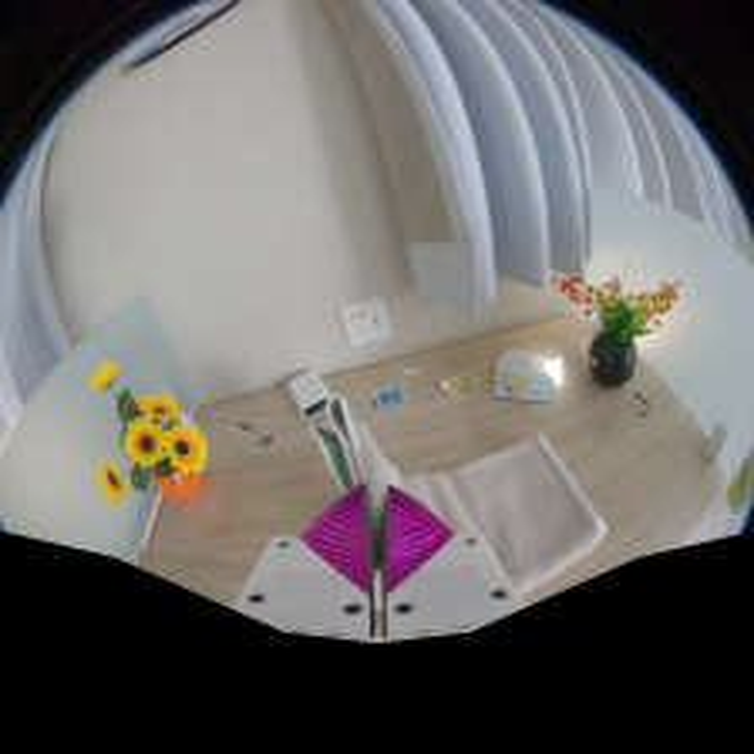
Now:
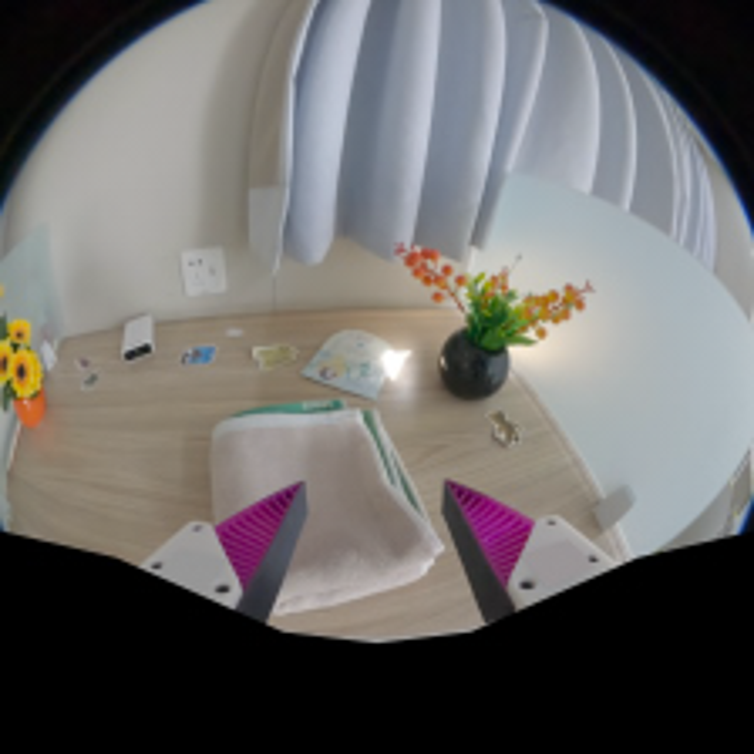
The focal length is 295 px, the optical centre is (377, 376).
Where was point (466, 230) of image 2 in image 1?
[581, 249]
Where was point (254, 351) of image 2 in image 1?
[442, 385]
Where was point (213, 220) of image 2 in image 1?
[368, 274]
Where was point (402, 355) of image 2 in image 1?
[557, 362]
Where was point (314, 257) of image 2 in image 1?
[489, 296]
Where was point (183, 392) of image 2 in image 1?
[392, 431]
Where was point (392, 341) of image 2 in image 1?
[545, 353]
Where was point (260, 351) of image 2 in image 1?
[448, 383]
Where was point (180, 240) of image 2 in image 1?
[336, 297]
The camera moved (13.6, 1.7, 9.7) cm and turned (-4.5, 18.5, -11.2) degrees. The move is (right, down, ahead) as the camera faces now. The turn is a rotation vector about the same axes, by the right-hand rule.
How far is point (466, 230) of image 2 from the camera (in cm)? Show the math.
Same point in image 1: (581, 249)
Lens distortion: too large to triangulate
Estimated depth ≈ 39.6 cm
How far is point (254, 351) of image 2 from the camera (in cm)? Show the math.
Same point in image 1: (442, 385)
Lens distortion: too large to triangulate
Estimated depth ≈ 43.3 cm
